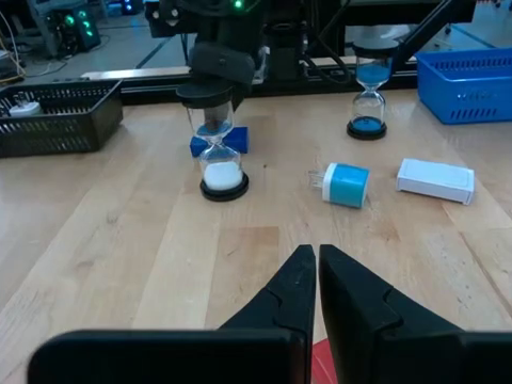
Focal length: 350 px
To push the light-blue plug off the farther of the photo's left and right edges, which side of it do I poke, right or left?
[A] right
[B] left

A

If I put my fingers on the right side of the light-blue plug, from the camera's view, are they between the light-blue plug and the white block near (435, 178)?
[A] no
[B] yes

B

